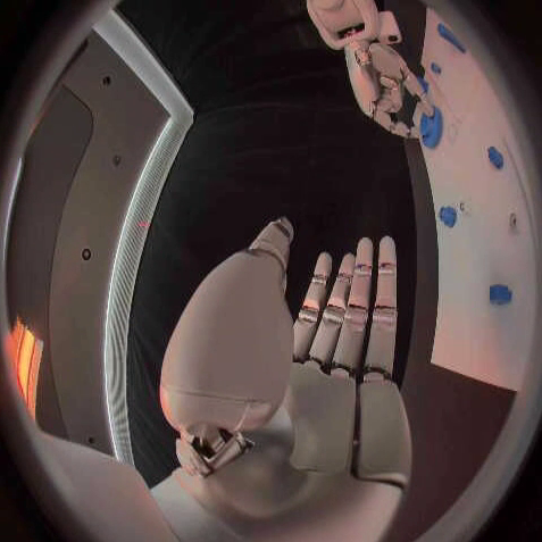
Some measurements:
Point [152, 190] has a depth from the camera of seventy-one centimetres.
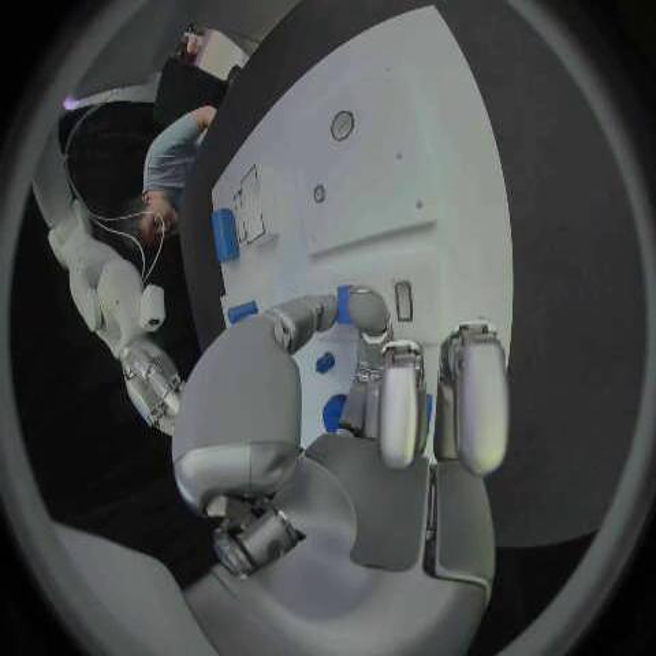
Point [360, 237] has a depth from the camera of thirteen centimetres.
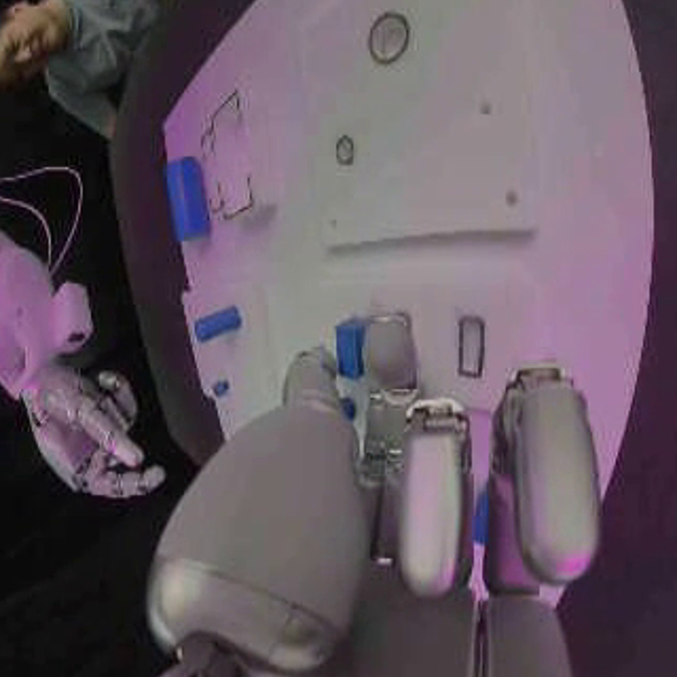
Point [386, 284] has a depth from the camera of fifteen centimetres.
